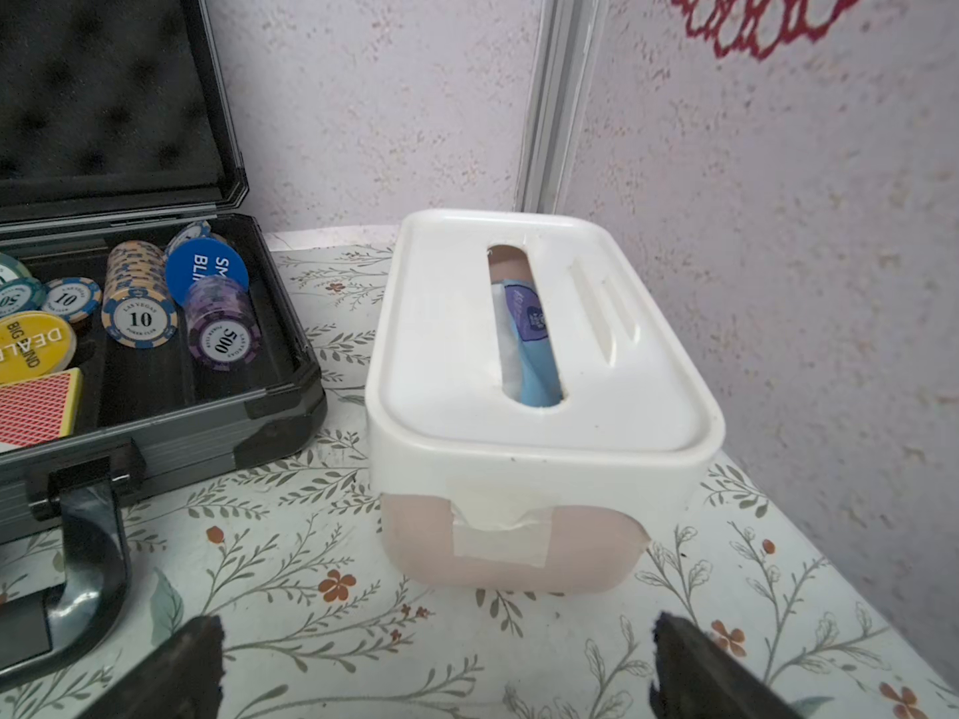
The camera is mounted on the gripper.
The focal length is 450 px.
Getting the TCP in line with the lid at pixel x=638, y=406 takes 2.8 inches right and 0.5 inches up.
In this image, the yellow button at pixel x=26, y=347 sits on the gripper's left.
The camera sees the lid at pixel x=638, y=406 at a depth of 6.3 inches.
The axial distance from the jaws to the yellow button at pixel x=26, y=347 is 6.7 inches.
